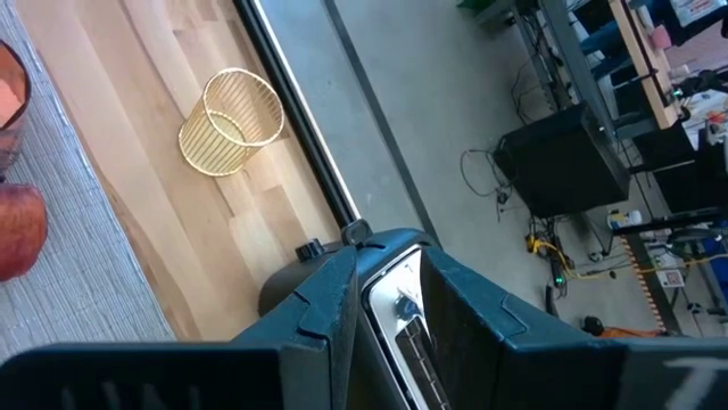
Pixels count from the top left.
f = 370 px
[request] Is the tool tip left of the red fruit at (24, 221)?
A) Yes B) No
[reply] B
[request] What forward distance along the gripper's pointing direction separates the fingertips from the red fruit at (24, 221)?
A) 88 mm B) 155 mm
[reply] B
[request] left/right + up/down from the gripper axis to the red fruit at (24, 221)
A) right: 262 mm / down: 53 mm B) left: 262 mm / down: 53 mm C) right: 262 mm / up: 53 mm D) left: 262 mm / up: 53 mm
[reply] B
